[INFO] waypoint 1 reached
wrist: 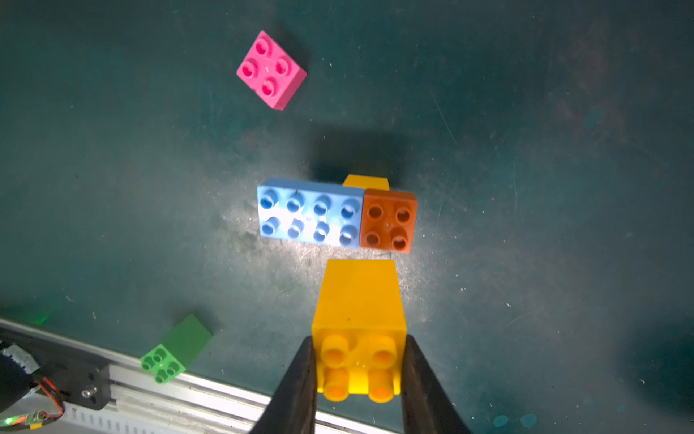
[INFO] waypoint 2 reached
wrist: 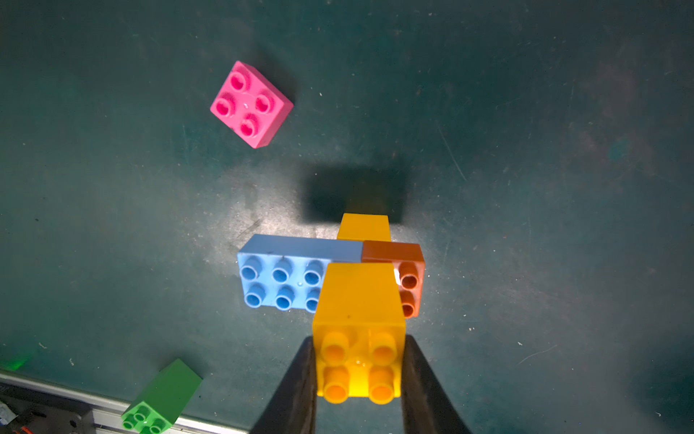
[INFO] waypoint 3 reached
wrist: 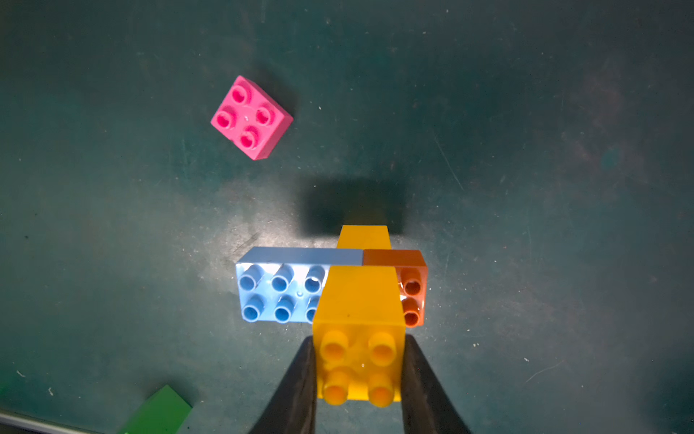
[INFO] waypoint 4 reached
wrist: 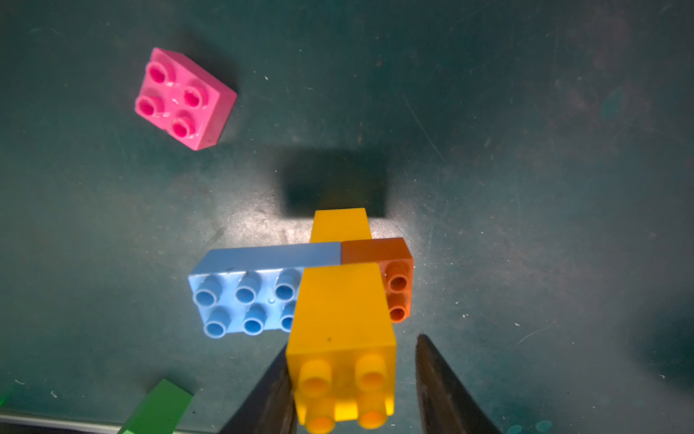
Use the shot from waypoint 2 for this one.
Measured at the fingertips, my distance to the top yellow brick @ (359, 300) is 2.1 cm.
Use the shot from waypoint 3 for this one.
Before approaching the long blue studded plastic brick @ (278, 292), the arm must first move 3.6 cm left and 0.4 cm up.
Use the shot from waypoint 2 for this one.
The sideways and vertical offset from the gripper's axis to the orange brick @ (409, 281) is 2.8 cm right and 0.4 cm up.
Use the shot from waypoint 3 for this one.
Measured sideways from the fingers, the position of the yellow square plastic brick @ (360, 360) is 0.2 cm right.
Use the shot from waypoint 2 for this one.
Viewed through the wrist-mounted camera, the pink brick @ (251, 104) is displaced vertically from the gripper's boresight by 7.8 cm up.
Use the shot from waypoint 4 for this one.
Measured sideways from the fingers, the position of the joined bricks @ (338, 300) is 0.5 cm left.
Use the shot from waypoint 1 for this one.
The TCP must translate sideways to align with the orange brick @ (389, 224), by 2.1 cm right.
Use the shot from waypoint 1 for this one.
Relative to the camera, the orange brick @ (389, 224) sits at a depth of 14.6 cm.
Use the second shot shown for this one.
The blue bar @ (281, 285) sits 5.2 cm from the gripper's fingertips.
